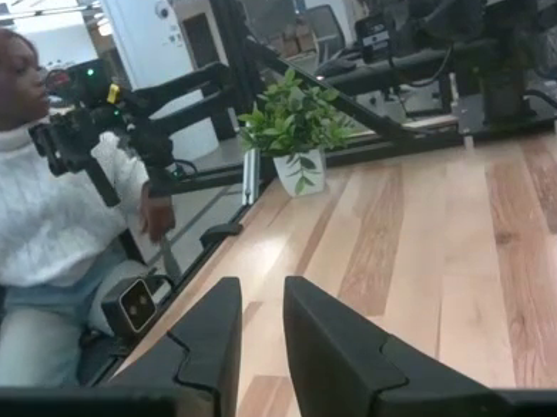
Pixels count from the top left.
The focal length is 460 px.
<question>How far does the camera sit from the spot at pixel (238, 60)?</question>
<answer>0.743 m.</answer>
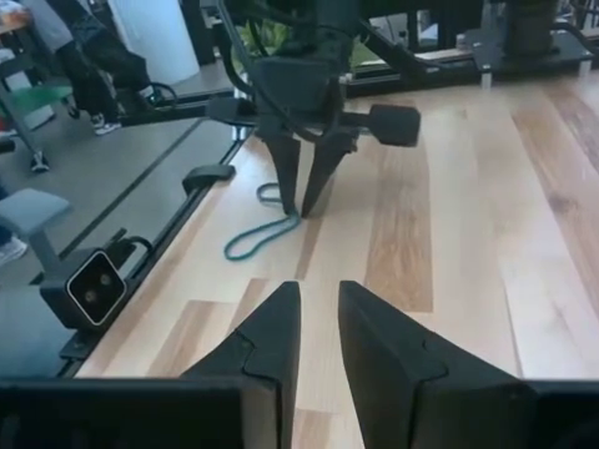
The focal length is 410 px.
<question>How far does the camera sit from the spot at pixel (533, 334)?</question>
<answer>0.234 m.</answer>
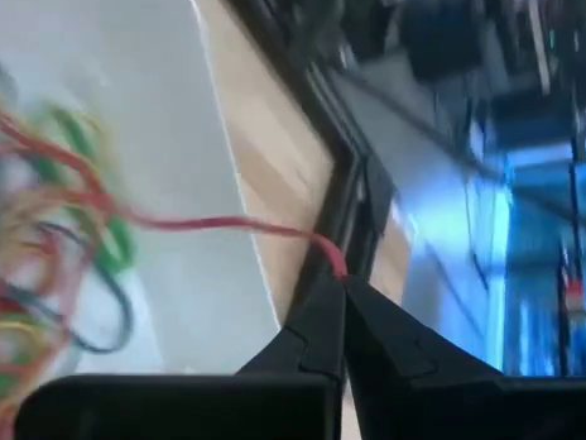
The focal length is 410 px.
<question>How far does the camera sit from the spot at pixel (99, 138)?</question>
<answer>0.196 m.</answer>
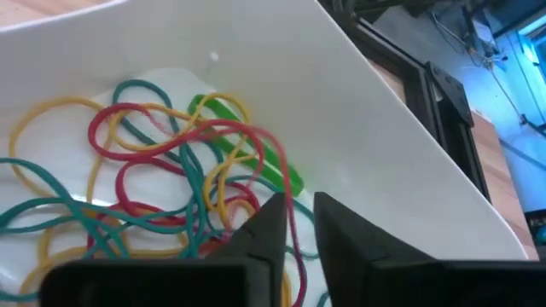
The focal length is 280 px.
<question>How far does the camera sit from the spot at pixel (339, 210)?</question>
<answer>0.088 m.</answer>
